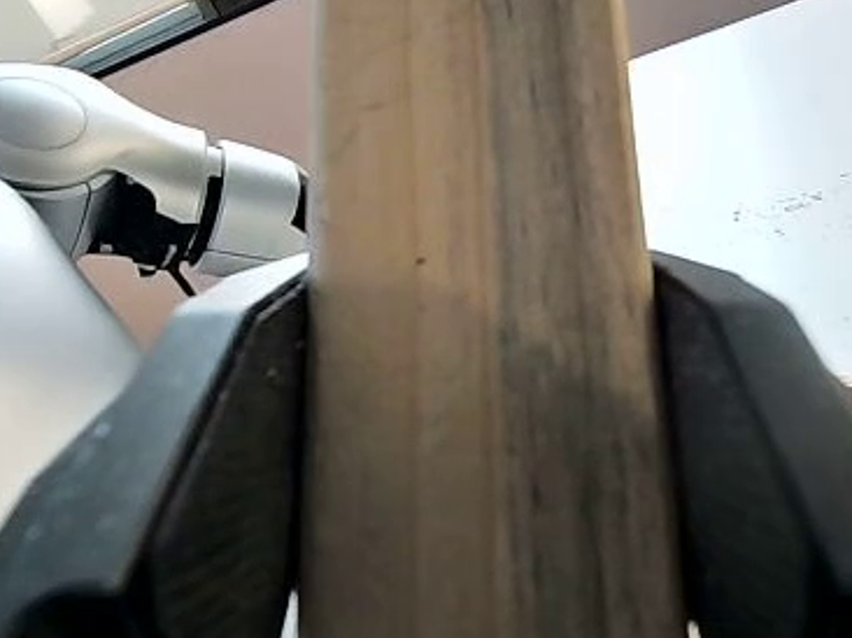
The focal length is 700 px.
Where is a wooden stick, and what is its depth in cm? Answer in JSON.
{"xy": [490, 571], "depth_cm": 7.4}
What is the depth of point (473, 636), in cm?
7.4
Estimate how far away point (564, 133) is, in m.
0.089
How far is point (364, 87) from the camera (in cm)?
9.6
